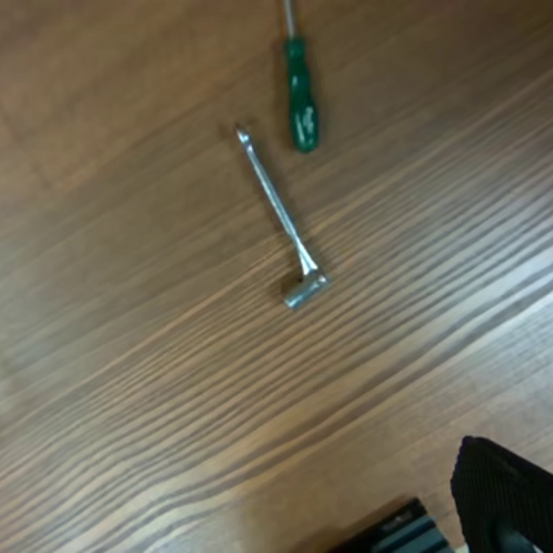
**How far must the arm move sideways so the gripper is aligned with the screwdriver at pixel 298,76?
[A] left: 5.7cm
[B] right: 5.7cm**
[B]

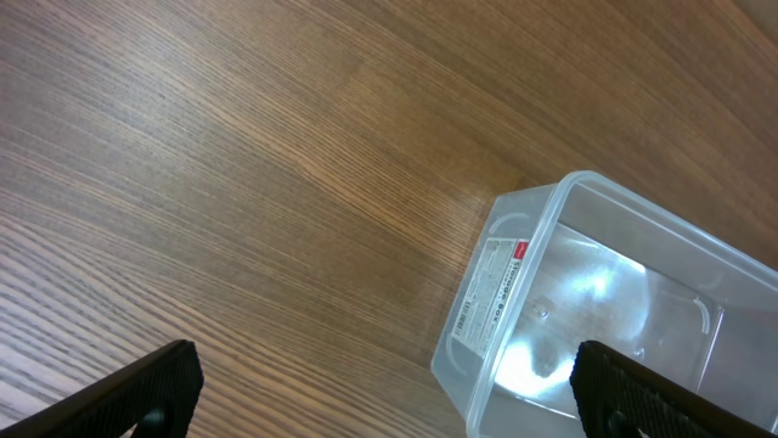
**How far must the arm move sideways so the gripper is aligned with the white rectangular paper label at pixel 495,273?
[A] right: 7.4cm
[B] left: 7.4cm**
[A]

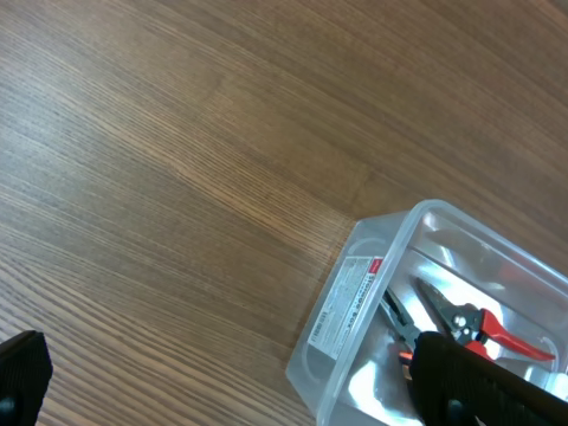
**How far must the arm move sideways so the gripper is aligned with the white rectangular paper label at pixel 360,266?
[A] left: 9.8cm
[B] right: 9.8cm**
[B]

